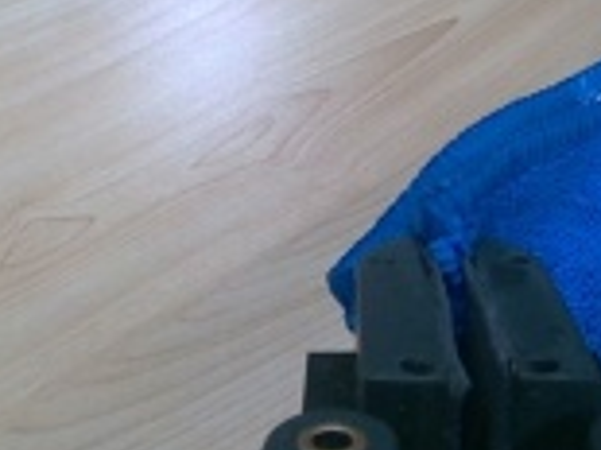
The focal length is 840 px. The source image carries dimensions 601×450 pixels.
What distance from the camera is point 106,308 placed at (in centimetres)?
24.6

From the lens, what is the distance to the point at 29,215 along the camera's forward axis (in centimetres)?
27.0

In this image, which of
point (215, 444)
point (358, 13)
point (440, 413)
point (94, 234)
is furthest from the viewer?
point (358, 13)

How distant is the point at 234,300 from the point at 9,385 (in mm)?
65

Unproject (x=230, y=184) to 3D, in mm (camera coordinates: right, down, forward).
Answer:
(-22, -13, 280)

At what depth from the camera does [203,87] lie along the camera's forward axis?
31.3cm

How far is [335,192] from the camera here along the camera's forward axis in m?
0.28

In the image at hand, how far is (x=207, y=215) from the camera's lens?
271 mm

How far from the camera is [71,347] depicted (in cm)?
23.7

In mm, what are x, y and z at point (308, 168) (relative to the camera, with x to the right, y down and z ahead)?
(3, -19, 285)

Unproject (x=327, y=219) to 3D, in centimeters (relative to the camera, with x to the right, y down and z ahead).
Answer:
(0.9, -0.2, 27.0)

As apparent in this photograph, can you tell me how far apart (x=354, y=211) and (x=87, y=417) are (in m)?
0.10

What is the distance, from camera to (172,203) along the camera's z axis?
0.27 metres

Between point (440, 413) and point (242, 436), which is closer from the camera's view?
point (440, 413)

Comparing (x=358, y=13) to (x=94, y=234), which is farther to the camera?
(x=358, y=13)

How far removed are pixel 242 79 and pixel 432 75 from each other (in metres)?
0.07

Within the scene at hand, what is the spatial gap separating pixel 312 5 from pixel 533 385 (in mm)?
296

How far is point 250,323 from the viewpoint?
24.3cm

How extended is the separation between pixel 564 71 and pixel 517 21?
36 millimetres

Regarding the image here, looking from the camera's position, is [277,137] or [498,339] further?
[277,137]

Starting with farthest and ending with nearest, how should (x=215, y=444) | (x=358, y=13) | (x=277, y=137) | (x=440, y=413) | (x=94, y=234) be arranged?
(x=358, y=13)
(x=277, y=137)
(x=94, y=234)
(x=215, y=444)
(x=440, y=413)

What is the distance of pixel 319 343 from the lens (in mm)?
239
